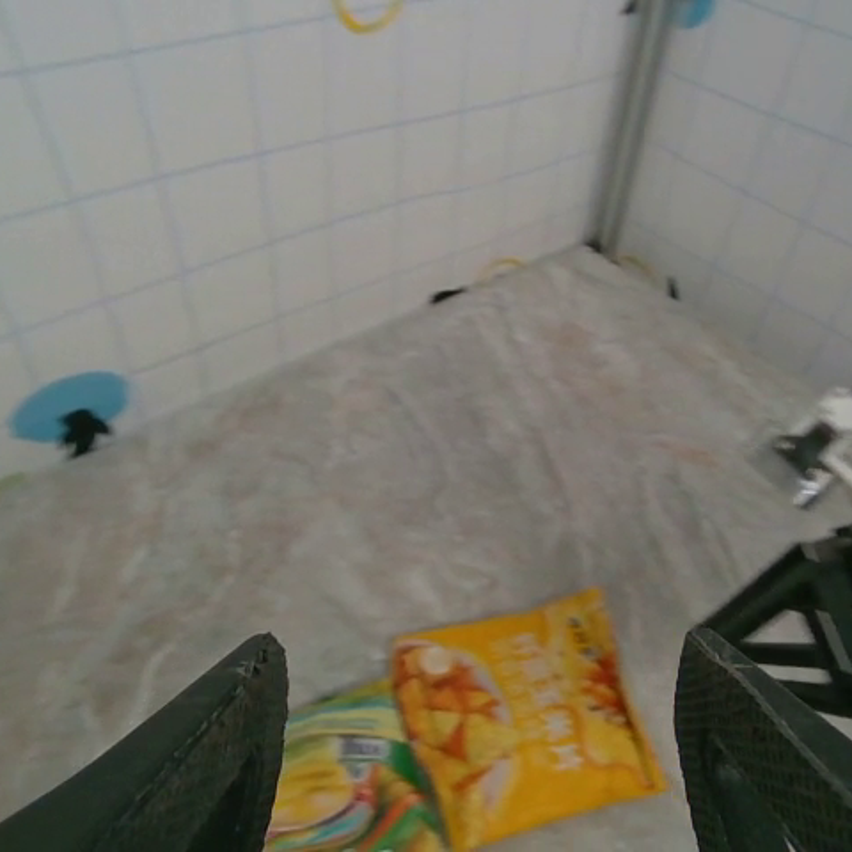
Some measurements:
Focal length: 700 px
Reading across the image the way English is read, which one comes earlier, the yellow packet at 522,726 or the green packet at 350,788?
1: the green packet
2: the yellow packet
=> 1: the green packet
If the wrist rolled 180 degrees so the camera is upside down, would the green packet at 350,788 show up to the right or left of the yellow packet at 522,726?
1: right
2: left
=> 1: right
